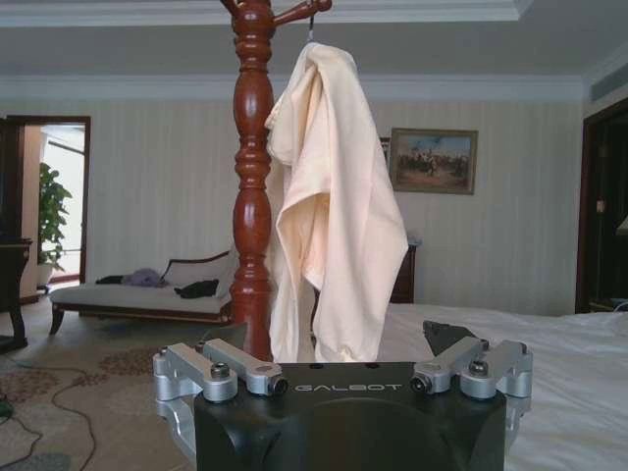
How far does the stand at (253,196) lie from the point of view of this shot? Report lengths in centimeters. 76.8 centimeters
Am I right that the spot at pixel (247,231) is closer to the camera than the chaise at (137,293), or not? yes
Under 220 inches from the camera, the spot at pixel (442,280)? yes
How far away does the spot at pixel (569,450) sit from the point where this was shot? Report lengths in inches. 23.3 inches
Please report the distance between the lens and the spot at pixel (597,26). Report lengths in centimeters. 280.1 centimeters
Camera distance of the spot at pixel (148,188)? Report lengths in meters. 4.020 meters
